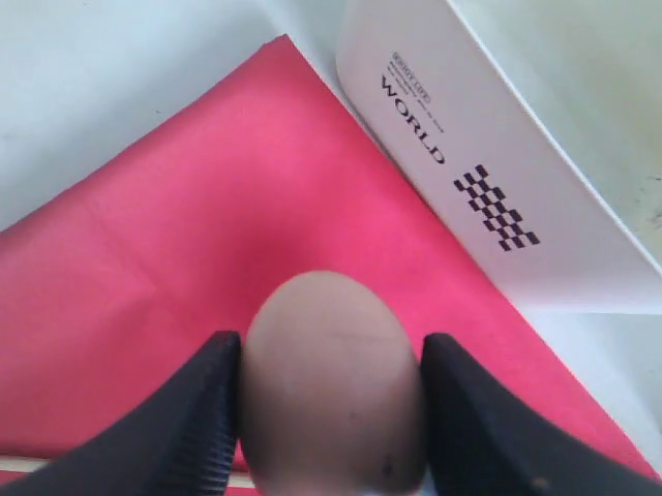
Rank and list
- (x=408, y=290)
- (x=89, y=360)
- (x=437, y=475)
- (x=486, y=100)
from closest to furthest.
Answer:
(x=437, y=475) < (x=486, y=100) < (x=89, y=360) < (x=408, y=290)

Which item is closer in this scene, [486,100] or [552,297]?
[486,100]

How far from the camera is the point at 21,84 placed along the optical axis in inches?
11.57

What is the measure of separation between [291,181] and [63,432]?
0.578 ft

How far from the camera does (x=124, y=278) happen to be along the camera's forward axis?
276 millimetres

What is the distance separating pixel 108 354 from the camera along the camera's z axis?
0.883 ft

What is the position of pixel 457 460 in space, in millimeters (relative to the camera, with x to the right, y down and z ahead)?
(23, 42, 93)

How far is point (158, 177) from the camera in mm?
286

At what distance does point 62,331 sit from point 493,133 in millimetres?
233

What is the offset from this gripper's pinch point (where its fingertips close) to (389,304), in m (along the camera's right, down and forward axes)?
(0.034, 0.012, 0.179)

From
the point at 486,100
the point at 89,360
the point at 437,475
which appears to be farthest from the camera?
the point at 89,360

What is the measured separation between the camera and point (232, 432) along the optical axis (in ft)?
0.355

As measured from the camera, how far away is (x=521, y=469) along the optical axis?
0.067m

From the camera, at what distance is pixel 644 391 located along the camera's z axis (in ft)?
1.059

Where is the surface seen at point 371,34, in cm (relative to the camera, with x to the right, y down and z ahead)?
(2.1, -9.4, 25.0)

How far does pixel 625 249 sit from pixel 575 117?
200 mm

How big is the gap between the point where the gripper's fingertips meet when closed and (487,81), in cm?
13.2

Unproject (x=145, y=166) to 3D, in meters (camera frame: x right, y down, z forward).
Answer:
(-0.102, -0.034, 0.285)

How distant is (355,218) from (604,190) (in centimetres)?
18.2

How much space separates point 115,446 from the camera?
72 millimetres

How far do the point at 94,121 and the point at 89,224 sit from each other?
0.064m

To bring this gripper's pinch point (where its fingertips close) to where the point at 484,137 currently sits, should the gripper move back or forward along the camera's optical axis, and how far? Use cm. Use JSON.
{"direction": "forward", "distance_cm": 10.0}

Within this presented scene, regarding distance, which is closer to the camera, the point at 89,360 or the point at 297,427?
the point at 297,427

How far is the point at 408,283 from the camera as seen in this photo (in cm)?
30.2

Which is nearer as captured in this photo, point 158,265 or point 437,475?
point 437,475

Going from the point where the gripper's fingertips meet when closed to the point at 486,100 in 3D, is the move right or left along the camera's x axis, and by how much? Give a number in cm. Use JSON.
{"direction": "right", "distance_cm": 6.1}

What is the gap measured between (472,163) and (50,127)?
23.3 centimetres
